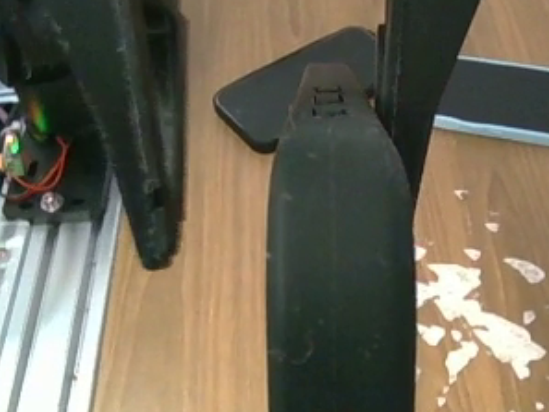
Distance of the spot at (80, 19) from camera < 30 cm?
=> Yep.
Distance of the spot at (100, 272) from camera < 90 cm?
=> Yep.
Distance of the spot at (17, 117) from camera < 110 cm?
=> Yep.
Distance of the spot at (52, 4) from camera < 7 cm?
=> Nope.
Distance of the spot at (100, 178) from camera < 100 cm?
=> Yep.
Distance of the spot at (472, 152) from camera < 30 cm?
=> Nope.
